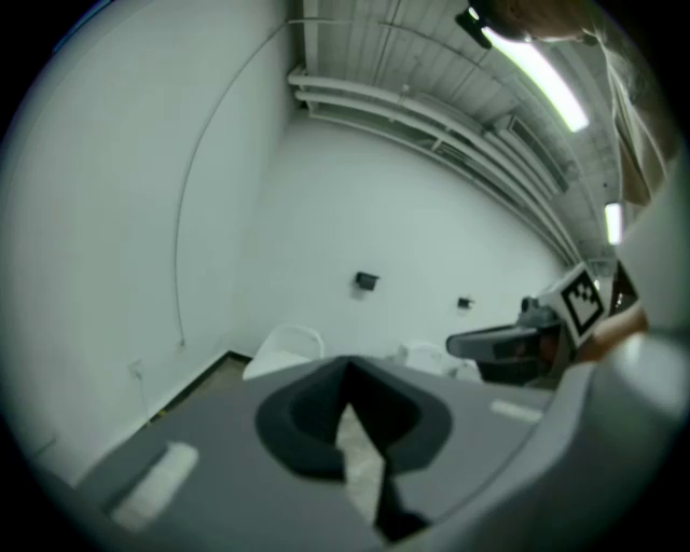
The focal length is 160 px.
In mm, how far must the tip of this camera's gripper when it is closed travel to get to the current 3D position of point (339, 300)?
1265

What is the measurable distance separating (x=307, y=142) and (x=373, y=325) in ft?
6.113

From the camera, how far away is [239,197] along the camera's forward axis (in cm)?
104.7

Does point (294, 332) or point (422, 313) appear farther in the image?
point (422, 313)

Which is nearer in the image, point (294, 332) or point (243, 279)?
point (294, 332)

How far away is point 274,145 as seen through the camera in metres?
1.243

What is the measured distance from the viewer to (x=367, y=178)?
1.375 meters

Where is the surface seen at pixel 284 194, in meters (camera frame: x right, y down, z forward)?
(-0.544, -0.725, 1.321)

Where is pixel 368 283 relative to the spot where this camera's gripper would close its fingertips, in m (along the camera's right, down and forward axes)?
(0.177, 0.008, 1.168)

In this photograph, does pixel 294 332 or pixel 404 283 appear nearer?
pixel 294 332

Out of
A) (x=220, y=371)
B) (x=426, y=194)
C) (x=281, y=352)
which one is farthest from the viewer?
(x=426, y=194)

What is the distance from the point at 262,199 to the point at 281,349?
1.266 meters

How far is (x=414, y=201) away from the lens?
1412 mm

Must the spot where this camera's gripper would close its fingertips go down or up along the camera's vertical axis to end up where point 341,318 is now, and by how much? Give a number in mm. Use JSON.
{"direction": "down", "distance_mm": 318}

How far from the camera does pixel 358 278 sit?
1311 millimetres

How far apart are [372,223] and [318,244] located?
0.503 meters

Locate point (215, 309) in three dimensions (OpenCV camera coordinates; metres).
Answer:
(-0.994, 0.266, 1.041)

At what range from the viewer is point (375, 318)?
138.8 cm

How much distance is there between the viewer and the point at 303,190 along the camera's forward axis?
1333 millimetres

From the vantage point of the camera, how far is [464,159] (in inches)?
51.75

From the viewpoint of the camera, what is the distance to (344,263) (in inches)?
53.73

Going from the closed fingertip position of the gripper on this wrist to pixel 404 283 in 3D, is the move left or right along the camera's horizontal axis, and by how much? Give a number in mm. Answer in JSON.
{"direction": "right", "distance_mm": 530}

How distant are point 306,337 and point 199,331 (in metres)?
0.762

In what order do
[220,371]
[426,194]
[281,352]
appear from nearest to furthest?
[281,352] < [220,371] < [426,194]

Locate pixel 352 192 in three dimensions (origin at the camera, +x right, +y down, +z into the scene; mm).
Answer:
(64, -745, 1365)

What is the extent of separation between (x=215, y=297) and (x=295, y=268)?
0.675 meters

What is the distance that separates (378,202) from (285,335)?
134.1 centimetres
